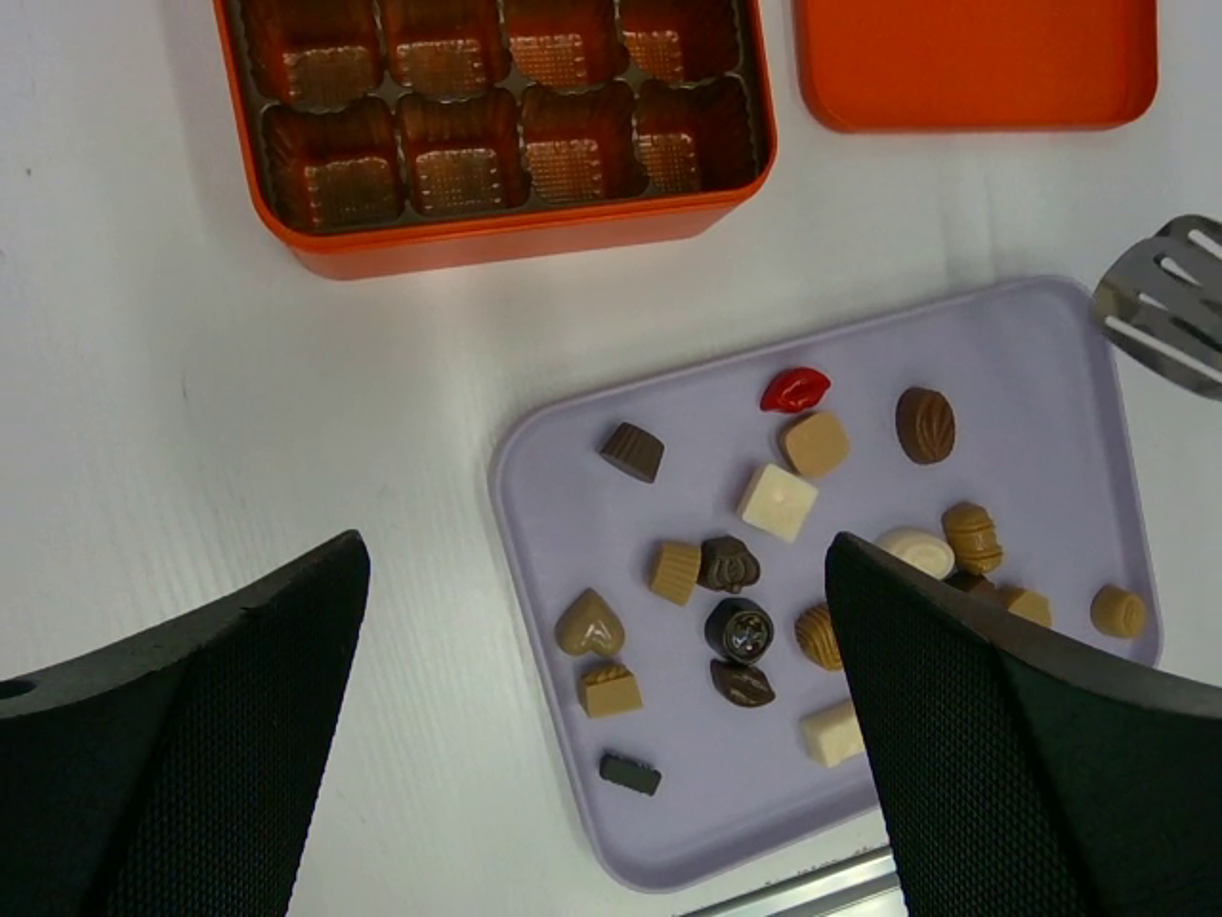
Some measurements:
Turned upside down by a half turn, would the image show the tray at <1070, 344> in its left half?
Yes.
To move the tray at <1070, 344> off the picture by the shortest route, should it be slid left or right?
Right.
